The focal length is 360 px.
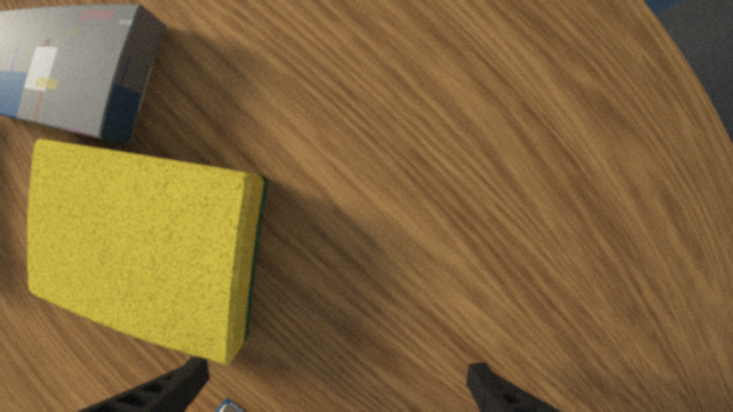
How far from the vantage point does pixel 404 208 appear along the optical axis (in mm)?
140

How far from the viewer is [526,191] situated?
5.56 inches

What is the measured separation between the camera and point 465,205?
0.141 metres

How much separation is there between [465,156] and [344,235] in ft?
0.187

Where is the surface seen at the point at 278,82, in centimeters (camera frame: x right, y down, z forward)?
(-3.5, -4.9, 13.5)

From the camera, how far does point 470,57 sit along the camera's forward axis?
137 mm

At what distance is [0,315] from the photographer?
0.136 meters

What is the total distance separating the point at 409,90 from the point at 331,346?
0.354 feet

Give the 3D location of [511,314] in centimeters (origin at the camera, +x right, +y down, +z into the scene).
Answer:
(6.3, 4.7, 14.4)

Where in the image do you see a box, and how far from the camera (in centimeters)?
(78, 66), 10.8 centimeters

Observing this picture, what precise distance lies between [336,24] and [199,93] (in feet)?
0.205

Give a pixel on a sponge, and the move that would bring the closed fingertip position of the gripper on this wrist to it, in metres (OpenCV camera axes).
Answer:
[146,244], offset (-0.067, -0.046, -0.003)

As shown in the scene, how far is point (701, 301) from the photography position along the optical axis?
14.9 cm

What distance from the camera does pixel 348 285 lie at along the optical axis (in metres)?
0.141

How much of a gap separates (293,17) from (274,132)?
4.9 cm

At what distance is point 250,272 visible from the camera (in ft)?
0.429
